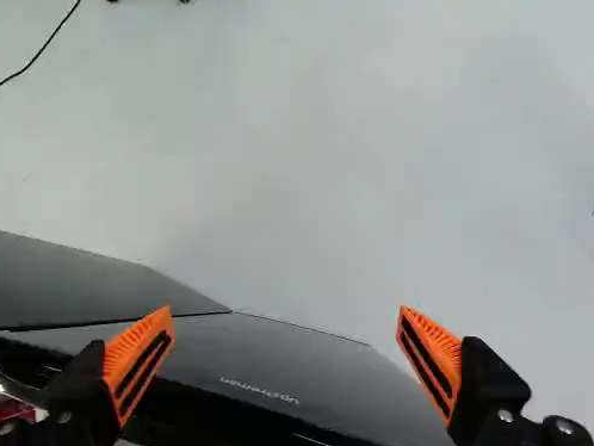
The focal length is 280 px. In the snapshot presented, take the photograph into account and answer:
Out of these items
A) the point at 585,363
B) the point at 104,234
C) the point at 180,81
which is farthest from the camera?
the point at 180,81

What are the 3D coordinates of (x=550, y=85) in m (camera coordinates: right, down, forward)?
(0.939, -0.508, 1.135)

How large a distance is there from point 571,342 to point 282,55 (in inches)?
57.70

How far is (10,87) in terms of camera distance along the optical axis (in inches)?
52.63

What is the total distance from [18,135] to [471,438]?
181.7 centimetres

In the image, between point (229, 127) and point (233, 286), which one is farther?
point (229, 127)

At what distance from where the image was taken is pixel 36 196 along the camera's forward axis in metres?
1.15

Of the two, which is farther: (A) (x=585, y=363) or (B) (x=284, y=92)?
(B) (x=284, y=92)

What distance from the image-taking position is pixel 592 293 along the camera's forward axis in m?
0.92

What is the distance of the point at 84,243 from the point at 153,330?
120.2 cm

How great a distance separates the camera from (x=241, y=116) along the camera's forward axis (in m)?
1.19

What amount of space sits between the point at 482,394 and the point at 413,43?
4.632ft

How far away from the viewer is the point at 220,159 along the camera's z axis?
45.08 inches

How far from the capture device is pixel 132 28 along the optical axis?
137.0cm

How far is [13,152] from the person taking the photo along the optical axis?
4.013 ft

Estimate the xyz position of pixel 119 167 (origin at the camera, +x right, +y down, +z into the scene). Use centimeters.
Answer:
(-73.2, -22.8, 116.6)

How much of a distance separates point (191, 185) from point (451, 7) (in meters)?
1.27

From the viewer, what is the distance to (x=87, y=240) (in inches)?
42.72

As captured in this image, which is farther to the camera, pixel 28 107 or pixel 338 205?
pixel 28 107

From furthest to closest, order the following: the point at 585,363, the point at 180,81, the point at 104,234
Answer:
1. the point at 180,81
2. the point at 104,234
3. the point at 585,363

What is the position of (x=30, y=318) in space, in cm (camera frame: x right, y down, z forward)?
(-26.0, 9.3, 25.3)

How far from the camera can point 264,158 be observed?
113.2 cm

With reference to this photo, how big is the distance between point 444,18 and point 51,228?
5.918 feet
